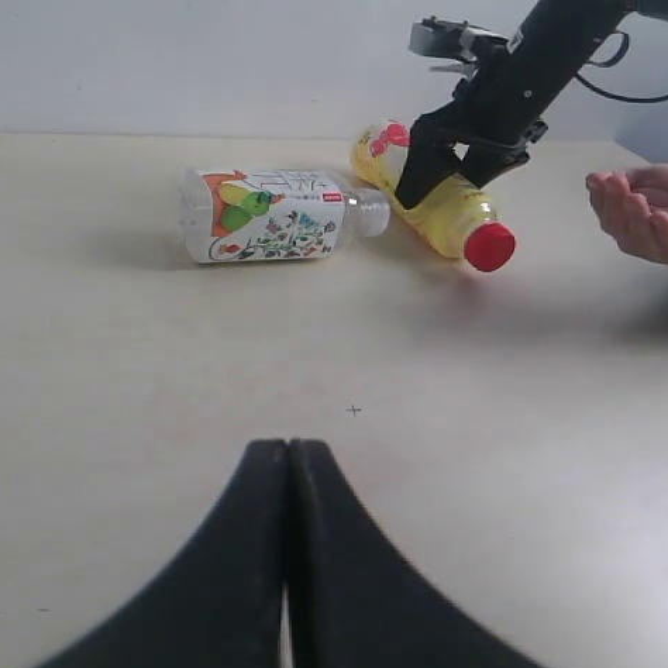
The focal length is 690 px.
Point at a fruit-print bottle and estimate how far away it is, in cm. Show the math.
Position in the image: (271, 214)
Opposite edges: (285, 171), (285, 260)
Size in the image = 260 - 171 = 89 px
Actual size ≈ 7.2 cm
Depth = focal length * actual size / size in the image = 690 * 7.2 / 89 = 55.8 cm
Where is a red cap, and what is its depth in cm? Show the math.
Position in the image: (491, 245)
Opposite edges: (472, 265), (507, 230)
Size in the image = sqrt((507 - 472)^2 + (265 - 230)^2) = 49 px
Actual size ≈ 4.1 cm
Depth = focal length * actual size / size in the image = 690 * 4.1 / 49 = 57.7 cm
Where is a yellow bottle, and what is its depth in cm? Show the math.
Position in the image: (455, 219)
Opposite edges: (408, 225), (456, 175)
Size in the image = sqrt((456 - 408)^2 + (225 - 175)^2) = 69 px
Actual size ≈ 6.3 cm
Depth = focal length * actual size / size in the image = 690 * 6.3 / 69 = 63.0 cm
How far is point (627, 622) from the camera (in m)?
0.353
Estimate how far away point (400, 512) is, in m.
0.377
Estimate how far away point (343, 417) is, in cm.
42.6
